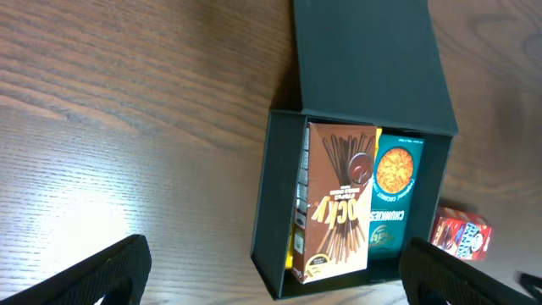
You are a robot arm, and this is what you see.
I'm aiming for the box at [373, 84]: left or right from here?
right
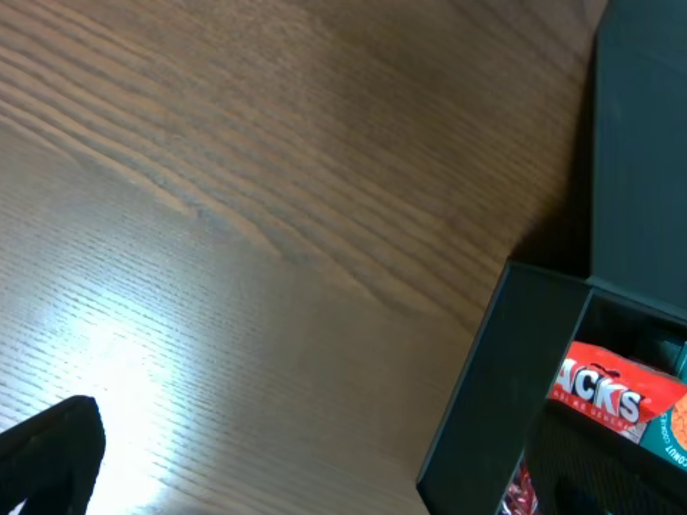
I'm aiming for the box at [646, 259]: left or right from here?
right
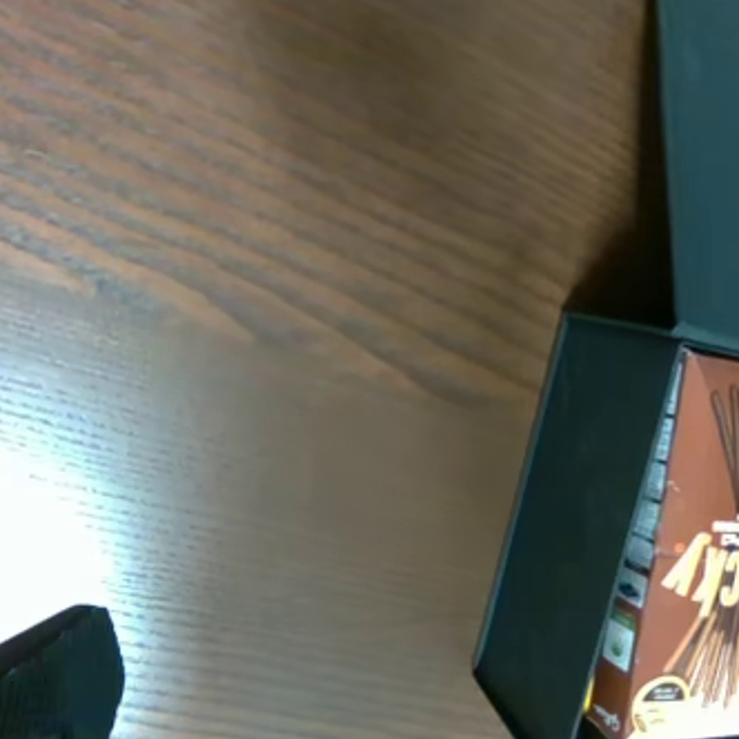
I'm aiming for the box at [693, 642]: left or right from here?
right
